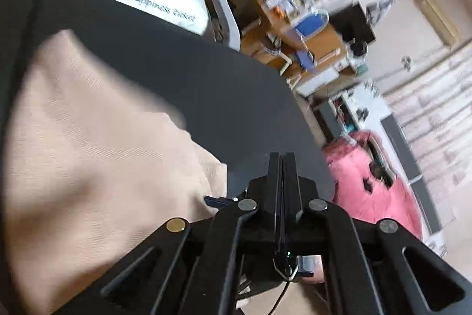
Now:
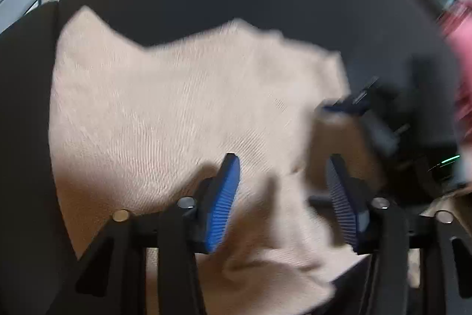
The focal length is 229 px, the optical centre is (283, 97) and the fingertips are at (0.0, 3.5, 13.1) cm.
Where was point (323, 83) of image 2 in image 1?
[211, 180]
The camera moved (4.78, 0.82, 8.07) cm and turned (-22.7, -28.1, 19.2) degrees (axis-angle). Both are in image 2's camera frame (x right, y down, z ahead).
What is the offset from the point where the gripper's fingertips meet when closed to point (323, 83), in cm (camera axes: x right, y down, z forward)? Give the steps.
Match in image 1: (211, 180)
Lens distortion: too large to triangulate
Estimated depth ≈ 27.5 cm
Right of the camera = (x - centre x) · depth / focal length = (323 - 283) · 27.5 / 229 = 4.8 cm
Down from the camera = (y - centre y) · depth / focal length = (83 - 97) · 27.5 / 229 = -1.7 cm
From the fingertips = (right, down, depth) - fingertips = (4.8, -1.7, 27.5) - (0.0, 3.5, 13.1) = (4.8, -5.2, 14.4) cm
Between the fingers? no
